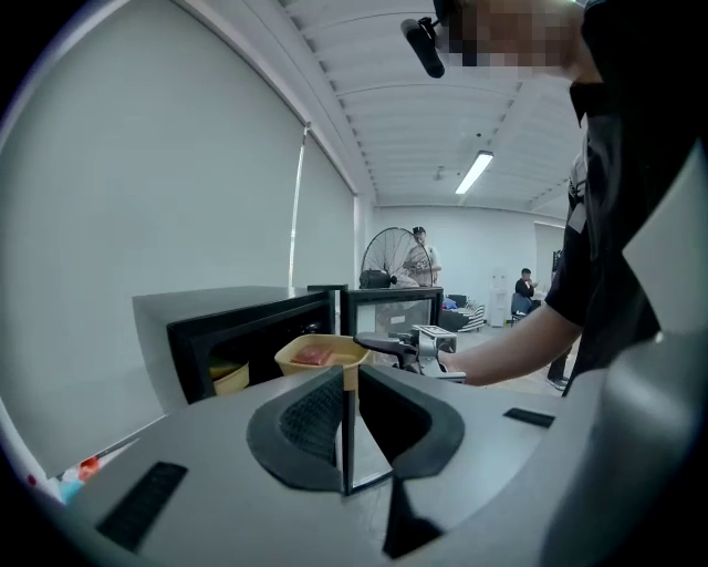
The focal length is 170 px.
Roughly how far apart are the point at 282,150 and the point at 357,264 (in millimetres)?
2214

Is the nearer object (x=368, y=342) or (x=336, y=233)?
(x=368, y=342)

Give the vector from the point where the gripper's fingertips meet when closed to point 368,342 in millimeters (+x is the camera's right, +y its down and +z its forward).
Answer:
(24, 46, 162)

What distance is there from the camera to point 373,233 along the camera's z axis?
3619 mm

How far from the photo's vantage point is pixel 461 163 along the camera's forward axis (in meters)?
2.025

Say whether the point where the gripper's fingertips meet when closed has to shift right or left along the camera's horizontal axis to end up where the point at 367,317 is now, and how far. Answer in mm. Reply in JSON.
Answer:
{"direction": "right", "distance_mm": 42}

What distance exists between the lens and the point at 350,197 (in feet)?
8.621

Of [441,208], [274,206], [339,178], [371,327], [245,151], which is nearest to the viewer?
[371,327]

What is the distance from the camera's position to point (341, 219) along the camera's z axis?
2.333 metres

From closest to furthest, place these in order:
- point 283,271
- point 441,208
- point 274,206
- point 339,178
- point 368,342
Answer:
point 368,342
point 274,206
point 283,271
point 339,178
point 441,208

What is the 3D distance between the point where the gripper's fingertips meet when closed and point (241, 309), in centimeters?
15.9

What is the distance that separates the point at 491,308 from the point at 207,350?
14.337 feet

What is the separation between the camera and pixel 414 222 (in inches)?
137.96

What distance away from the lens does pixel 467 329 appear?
287.2 cm

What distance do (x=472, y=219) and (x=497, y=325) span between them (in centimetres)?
241.9

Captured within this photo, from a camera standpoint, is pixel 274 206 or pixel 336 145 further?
pixel 336 145

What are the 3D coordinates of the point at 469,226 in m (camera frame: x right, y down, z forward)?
(2.651, -1.274, 3.136)

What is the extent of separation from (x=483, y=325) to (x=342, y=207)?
3.865 m

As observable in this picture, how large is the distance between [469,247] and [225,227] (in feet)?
13.510

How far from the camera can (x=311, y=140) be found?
54.60 inches

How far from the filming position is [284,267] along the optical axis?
50.49 inches

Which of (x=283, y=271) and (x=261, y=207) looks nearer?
(x=261, y=207)

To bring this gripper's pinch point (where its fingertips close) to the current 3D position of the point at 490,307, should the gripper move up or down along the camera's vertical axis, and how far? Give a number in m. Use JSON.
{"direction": "down", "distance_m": 0.466}

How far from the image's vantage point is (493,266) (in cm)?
299.9

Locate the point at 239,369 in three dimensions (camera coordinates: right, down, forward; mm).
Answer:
(-201, 156, 251)

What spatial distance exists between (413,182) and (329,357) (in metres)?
3.544

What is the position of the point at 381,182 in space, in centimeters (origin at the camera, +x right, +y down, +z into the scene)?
(60.3, -198.5, 293.3)
